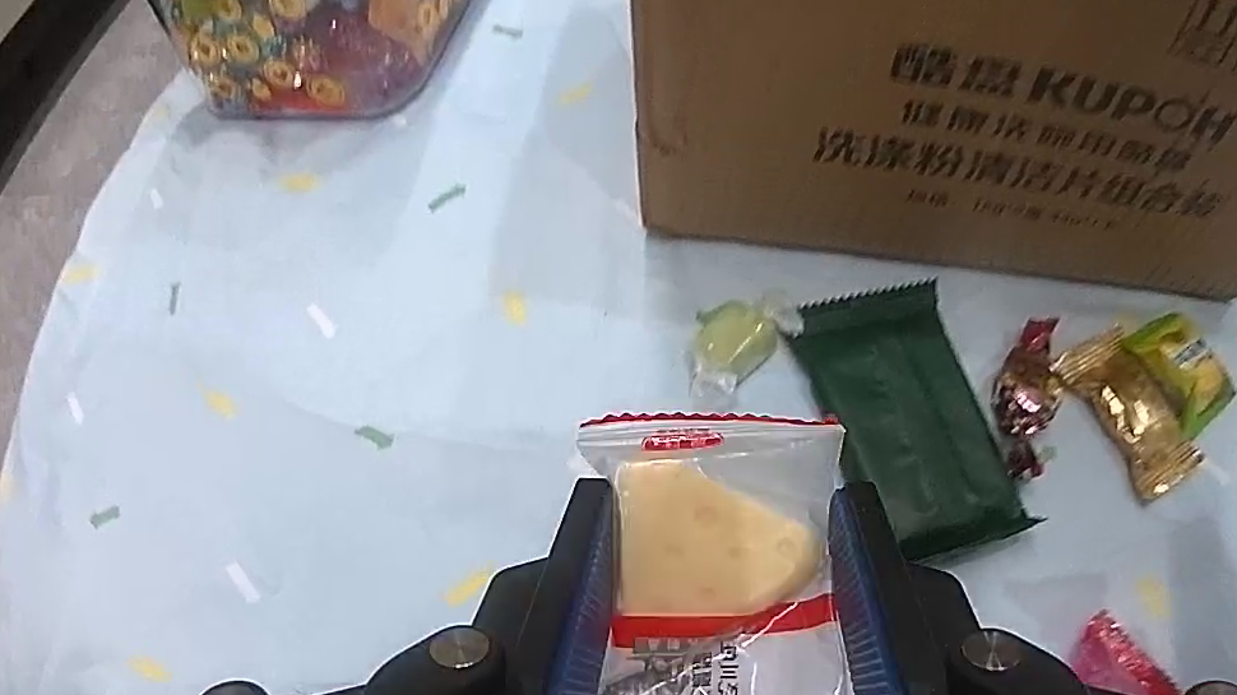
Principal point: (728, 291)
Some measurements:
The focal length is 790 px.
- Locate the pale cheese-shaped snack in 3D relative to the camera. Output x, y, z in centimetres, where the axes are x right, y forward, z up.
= (-0.1, 11.1, -3.8)
